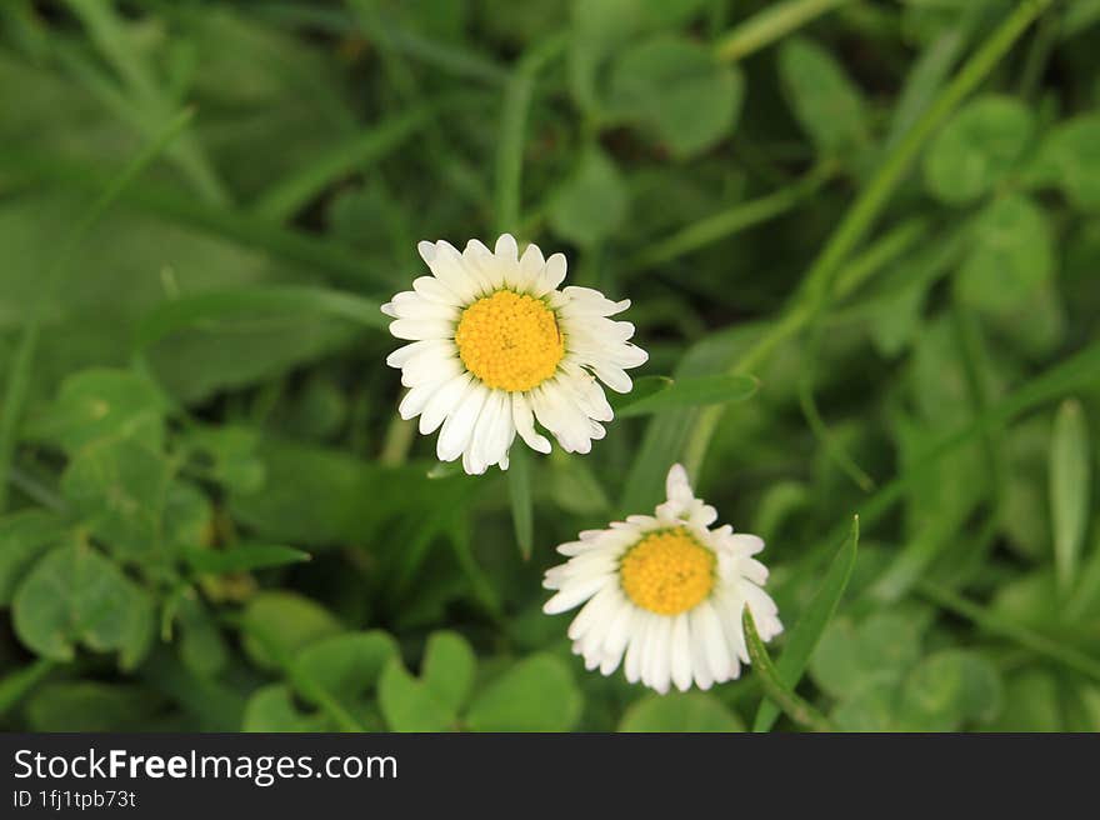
The depth of the yellow pollen disc at x=510, y=341 is 146 mm.
The white daisy flower at x=508, y=351 sits 146 mm from the camera.
The camera sees the white petal at x=460, y=424 at a depth of 147 mm.
As for the spot at x=790, y=471 and the spot at x=641, y=580, the farther away is the spot at x=790, y=471.
The segment joining the white daisy flower at x=508, y=351 and the spot at x=790, y=471 has a length of 63 mm.
The depth of the spot at x=558, y=439 is 146 mm.
